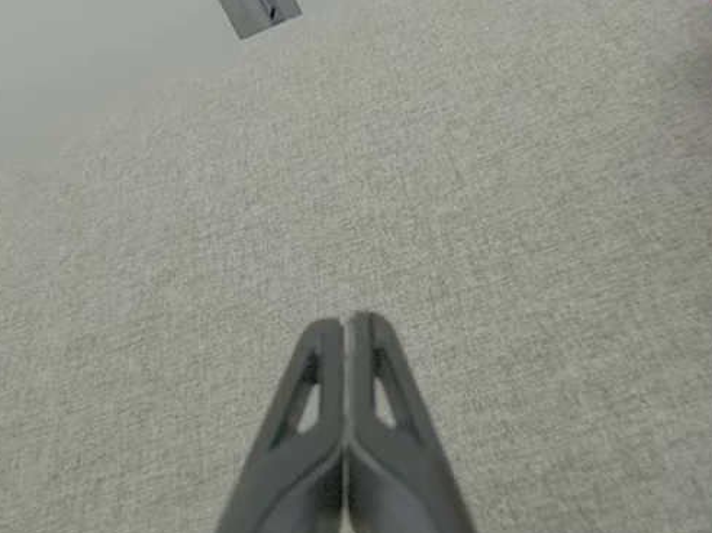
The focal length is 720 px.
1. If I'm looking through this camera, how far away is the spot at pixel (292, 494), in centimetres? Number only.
7.4
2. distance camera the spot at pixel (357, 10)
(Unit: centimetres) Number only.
34.5
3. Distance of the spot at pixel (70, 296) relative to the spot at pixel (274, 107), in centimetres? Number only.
11.2
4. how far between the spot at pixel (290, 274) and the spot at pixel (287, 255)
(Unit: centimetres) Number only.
0.9
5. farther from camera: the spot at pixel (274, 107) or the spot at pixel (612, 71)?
spot at pixel (274, 107)
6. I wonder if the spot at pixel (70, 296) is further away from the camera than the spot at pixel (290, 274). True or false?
True.
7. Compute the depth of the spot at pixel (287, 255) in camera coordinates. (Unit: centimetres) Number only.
22.6
